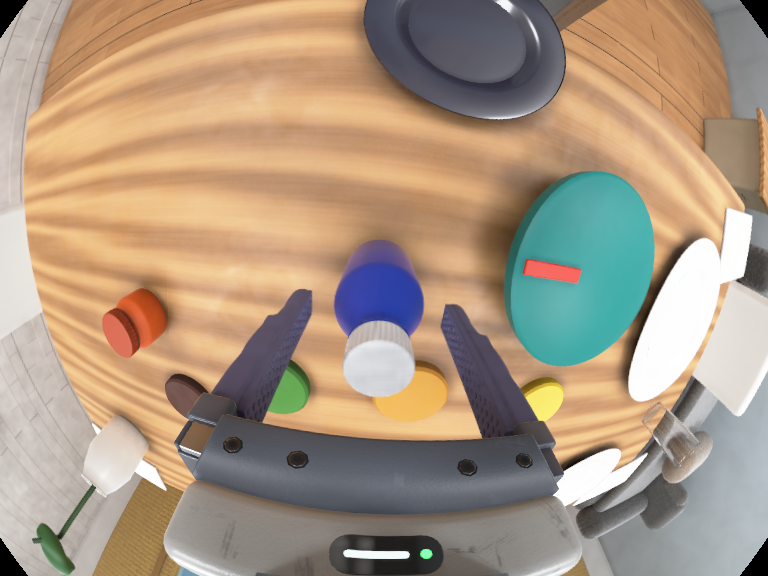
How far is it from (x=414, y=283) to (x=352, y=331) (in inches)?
1.90

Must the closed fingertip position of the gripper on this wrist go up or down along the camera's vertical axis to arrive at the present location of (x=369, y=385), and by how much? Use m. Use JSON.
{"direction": "down", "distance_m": 0.025}

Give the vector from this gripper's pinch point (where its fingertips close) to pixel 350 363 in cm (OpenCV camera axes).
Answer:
(-0.9, 1.5, -6.8)

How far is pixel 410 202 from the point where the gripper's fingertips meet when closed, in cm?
8.9

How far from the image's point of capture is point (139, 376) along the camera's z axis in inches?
10.67

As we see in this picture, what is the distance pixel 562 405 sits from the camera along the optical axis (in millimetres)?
291

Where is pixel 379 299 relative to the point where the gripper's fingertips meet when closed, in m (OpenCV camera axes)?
(0.002, -0.008, -0.039)

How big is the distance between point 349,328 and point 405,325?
0.027 metres

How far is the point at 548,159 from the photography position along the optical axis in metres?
0.189

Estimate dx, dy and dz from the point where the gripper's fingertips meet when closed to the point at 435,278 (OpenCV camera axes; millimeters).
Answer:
(46, -21, 58)

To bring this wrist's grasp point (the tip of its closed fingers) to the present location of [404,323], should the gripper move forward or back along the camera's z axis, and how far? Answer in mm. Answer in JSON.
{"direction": "back", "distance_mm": 39}

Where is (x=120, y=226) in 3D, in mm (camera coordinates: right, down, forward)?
(-288, -67, 198)

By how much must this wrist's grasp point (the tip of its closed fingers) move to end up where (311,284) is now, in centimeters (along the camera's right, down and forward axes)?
(-5.7, -1.6, 5.8)

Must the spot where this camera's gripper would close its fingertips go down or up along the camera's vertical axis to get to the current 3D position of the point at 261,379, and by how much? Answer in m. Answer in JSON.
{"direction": "down", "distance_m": 0.018}

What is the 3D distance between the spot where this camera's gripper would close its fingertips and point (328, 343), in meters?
0.100

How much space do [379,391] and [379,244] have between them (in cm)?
11.2

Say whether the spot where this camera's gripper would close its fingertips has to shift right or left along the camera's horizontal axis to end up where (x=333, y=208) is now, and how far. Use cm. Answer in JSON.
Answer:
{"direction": "left", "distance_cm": 3.5}

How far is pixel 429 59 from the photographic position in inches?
6.18

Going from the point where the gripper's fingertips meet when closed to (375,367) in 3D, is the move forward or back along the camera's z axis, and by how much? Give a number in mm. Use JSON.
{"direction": "back", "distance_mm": 67}

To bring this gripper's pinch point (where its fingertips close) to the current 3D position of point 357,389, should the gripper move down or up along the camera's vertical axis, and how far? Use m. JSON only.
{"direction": "down", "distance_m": 0.027}
